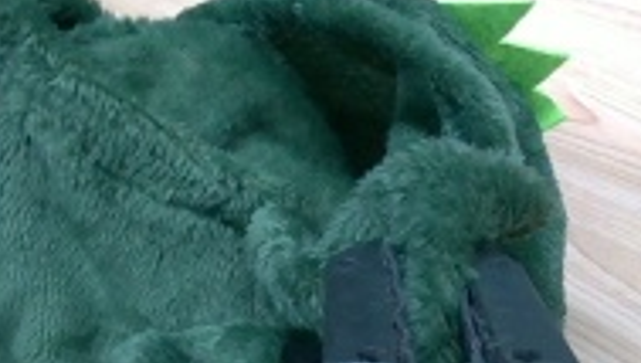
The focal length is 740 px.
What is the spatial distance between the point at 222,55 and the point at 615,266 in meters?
0.14

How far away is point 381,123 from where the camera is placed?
0.517ft

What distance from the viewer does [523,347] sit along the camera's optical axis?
0.252ft

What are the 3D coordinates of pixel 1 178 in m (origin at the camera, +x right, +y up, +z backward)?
(-0.056, 0.000, -0.133)

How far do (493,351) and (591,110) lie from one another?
209 mm

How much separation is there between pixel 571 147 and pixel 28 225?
18.9 cm

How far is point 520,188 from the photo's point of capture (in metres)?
0.11

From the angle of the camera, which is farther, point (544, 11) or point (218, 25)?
point (544, 11)

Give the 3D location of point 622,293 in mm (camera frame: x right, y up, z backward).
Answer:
(90, -33, -213)

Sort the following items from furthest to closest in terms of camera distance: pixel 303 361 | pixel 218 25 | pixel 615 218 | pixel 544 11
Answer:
pixel 544 11 → pixel 615 218 → pixel 218 25 → pixel 303 361

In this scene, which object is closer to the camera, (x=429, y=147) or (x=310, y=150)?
(x=429, y=147)

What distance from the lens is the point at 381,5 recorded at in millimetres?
141

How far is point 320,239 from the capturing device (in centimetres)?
10.6

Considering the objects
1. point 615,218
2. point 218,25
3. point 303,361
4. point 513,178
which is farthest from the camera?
point 615,218

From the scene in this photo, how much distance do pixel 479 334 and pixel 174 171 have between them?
0.192 feet

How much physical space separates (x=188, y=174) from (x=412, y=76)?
43 mm

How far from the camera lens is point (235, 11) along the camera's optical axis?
0.16m

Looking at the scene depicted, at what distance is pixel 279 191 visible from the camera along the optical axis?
11.9cm

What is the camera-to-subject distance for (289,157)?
0.445 ft

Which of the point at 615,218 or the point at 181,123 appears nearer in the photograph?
the point at 181,123

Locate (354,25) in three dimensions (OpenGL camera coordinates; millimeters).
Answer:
(6, 28, -136)

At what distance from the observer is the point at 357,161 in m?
0.16

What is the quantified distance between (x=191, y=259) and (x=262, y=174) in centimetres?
1.8
